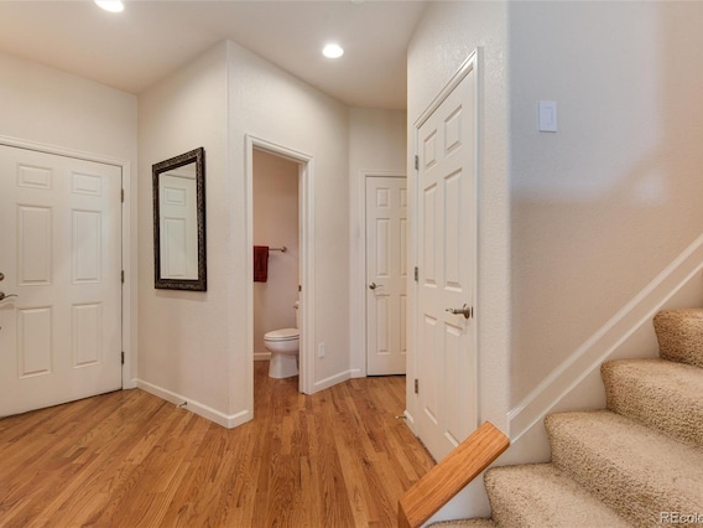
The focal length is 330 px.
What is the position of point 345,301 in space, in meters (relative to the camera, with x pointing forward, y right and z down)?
(3.08, -0.06, 0.36)

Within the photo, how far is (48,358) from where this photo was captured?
245 centimetres

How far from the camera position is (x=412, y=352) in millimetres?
2154

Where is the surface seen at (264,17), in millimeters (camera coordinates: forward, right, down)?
(2008, -541, -1515)

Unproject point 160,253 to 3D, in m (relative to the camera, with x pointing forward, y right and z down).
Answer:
(2.64, -1.57, -0.08)

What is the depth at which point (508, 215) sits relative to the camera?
1222 mm

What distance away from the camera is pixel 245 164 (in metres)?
2.26

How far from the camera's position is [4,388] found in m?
2.26

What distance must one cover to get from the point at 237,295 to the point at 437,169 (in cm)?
151

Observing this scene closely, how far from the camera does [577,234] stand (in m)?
1.25

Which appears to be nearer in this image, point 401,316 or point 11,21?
point 11,21

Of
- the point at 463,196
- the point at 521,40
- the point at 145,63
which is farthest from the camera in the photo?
the point at 145,63

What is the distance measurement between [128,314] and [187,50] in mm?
2189

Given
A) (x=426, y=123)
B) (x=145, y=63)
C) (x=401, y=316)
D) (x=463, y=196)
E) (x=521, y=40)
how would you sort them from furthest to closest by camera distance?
(x=401, y=316), (x=145, y=63), (x=426, y=123), (x=463, y=196), (x=521, y=40)

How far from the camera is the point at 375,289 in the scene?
3.19 meters

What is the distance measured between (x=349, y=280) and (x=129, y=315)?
6.52ft

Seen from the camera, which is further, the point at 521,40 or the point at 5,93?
the point at 5,93

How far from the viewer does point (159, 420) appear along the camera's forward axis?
2.25 meters

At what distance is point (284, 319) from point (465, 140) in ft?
9.60

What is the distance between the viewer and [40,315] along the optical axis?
2419 millimetres

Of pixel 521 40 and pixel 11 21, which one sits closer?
pixel 521 40

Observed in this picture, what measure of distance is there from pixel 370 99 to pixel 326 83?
49 centimetres

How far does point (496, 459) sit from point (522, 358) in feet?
1.25
